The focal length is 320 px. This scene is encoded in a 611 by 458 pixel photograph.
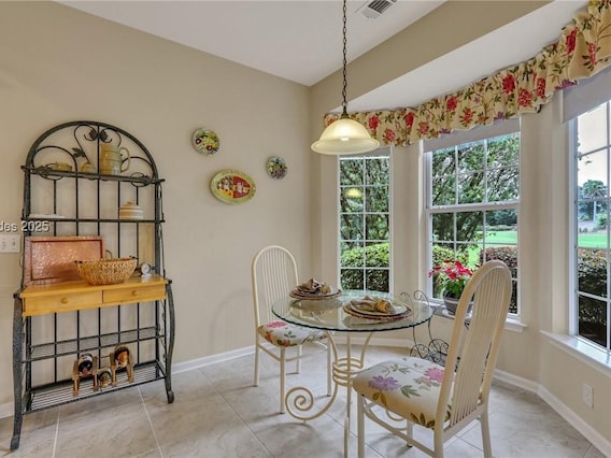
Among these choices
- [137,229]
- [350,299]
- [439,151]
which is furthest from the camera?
[439,151]

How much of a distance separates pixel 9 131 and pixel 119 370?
1705mm

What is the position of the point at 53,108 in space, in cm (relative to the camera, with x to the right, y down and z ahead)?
(-168, -81, 218)

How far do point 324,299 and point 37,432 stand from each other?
1813mm

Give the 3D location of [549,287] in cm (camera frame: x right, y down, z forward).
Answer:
(166, 40, 219)

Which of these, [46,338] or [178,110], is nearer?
[46,338]

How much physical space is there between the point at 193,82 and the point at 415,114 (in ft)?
6.53

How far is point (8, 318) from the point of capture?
205 centimetres

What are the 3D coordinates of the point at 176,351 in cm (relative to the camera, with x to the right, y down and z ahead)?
(-105, 100, 266)

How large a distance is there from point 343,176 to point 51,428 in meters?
2.95

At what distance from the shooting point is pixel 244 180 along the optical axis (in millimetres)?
2942

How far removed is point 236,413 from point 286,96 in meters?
2.79

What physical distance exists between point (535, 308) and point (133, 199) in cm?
305

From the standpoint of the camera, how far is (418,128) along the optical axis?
296cm

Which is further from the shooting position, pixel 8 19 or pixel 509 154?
pixel 509 154

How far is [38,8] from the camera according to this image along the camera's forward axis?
6.99 feet

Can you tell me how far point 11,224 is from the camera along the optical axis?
2.05 m

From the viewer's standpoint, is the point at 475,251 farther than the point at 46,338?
Yes

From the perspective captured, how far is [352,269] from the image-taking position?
11.0 feet

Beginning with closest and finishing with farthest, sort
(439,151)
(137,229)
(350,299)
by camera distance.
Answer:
(350,299)
(137,229)
(439,151)

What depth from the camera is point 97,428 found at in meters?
1.92

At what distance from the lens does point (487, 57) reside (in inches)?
86.7

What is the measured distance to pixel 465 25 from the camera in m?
2.05
